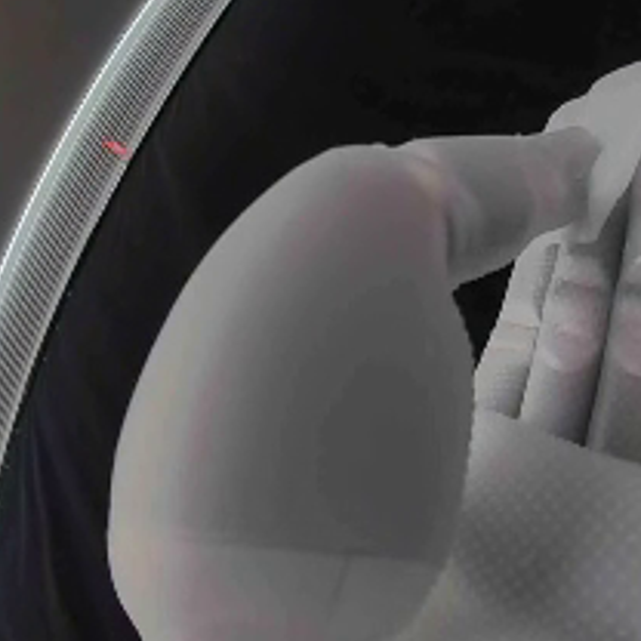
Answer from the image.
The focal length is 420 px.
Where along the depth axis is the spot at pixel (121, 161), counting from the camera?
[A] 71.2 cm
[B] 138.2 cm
[B] 138.2 cm
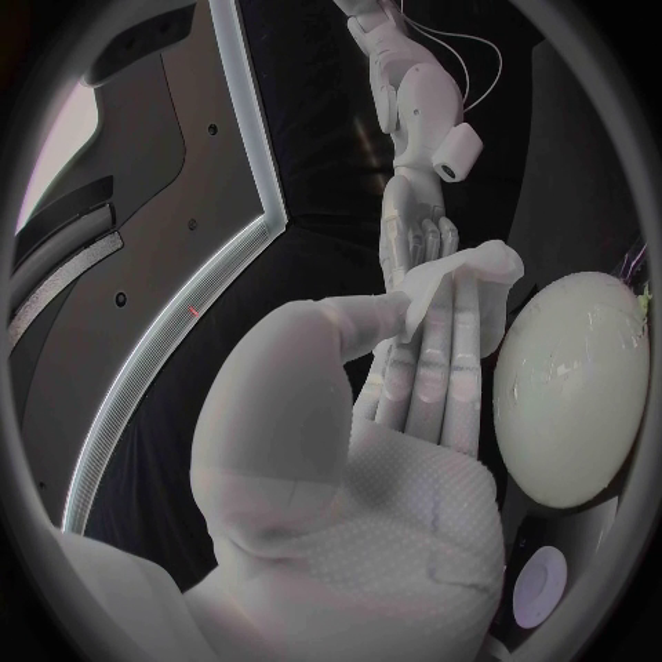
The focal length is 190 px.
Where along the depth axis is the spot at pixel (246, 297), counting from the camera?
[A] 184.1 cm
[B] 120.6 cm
[B] 120.6 cm
